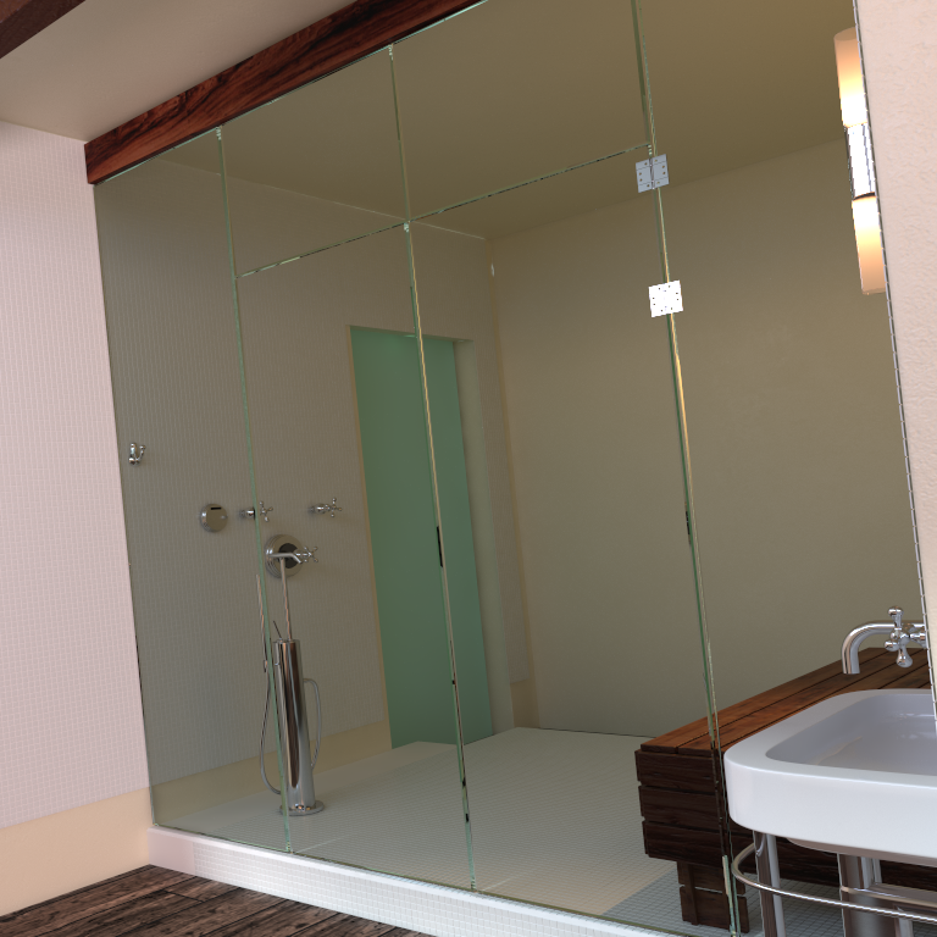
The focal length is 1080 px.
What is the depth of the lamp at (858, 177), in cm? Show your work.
Edge pixels: (845, 30), (873, 293)
True size ≈ 33.2 cm
Apparent size = √((873 − 845)² + (293 − 30)²) = 264 px
Depth = focal length × true size / apparent size = 1080 × 33.2 / 264 = 135.8 cm
